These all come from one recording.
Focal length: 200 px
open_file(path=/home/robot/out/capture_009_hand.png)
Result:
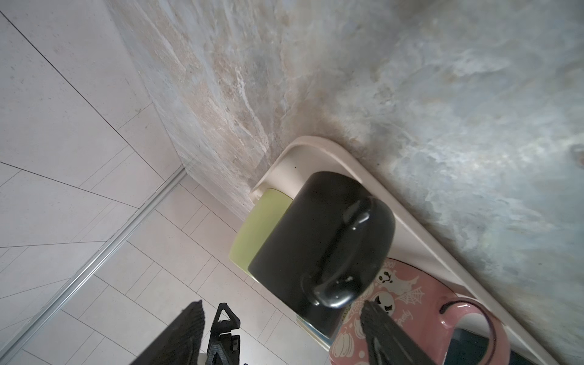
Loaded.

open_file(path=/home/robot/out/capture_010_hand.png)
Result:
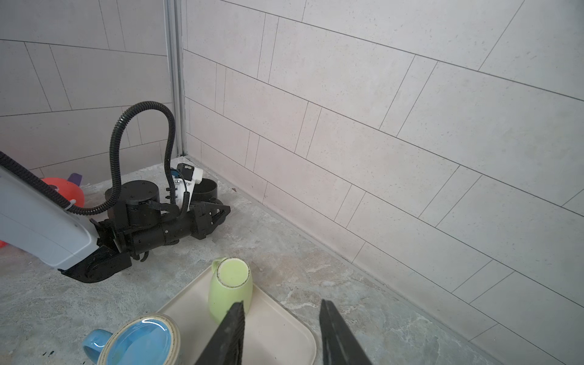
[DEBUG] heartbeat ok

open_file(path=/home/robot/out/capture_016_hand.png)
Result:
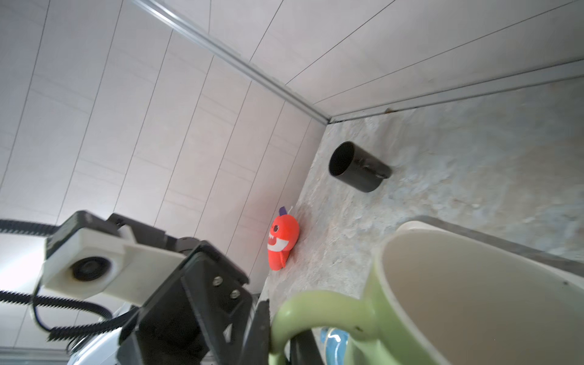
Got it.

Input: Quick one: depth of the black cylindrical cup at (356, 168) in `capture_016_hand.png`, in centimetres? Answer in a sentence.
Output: The distance from the camera to the black cylindrical cup at (356, 168) in `capture_016_hand.png` is 43.4 centimetres.
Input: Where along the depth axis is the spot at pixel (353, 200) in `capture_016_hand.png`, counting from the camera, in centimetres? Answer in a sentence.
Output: The z-distance from the camera to the spot at pixel (353, 200) in `capture_016_hand.png` is 53.2 centimetres.
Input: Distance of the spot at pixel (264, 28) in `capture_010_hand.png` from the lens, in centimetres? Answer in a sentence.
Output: The spot at pixel (264, 28) in `capture_010_hand.png` lies at roughly 48.4 centimetres from the camera.
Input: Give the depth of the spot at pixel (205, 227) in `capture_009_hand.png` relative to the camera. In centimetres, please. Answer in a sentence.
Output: The distance from the camera to the spot at pixel (205, 227) in `capture_009_hand.png` is 81.4 centimetres.
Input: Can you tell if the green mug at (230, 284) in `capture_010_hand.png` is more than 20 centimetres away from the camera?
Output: Yes.
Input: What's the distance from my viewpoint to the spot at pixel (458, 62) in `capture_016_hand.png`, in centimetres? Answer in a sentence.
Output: The camera sees the spot at pixel (458, 62) in `capture_016_hand.png` at a depth of 33.8 centimetres.
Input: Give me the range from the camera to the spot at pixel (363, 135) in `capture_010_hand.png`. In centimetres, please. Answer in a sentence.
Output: From the lens, the spot at pixel (363, 135) in `capture_010_hand.png` is about 45.9 centimetres away.
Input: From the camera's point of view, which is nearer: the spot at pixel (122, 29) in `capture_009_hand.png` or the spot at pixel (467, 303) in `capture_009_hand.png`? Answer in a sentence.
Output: Of the two, the spot at pixel (122, 29) in `capture_009_hand.png` and the spot at pixel (467, 303) in `capture_009_hand.png`, the one nearest the camera is the spot at pixel (467, 303) in `capture_009_hand.png`.
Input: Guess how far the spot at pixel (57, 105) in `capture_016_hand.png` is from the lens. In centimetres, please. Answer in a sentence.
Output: The depth of the spot at pixel (57, 105) in `capture_016_hand.png` is 56.4 centimetres.
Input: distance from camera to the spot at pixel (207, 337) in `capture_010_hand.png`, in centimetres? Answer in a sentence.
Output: From where the picture was taken, the spot at pixel (207, 337) in `capture_010_hand.png` is about 37.0 centimetres away.
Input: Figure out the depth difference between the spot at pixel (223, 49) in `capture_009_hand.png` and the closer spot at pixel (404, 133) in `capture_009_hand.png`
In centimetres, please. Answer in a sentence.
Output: The camera's distance to the spot at pixel (223, 49) in `capture_009_hand.png` is greater than its distance to the spot at pixel (404, 133) in `capture_009_hand.png` by 4.2 centimetres.
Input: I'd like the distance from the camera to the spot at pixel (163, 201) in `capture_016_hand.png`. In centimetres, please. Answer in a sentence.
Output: Measured from the camera, the spot at pixel (163, 201) in `capture_016_hand.png` is 69.3 centimetres away.
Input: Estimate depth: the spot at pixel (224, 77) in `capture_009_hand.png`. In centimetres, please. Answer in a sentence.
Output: The camera's distance to the spot at pixel (224, 77) in `capture_009_hand.png` comes out to 17.8 centimetres.
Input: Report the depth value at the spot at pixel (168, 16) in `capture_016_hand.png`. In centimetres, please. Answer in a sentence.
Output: By my estimate, the spot at pixel (168, 16) in `capture_016_hand.png` is 59.5 centimetres from the camera.
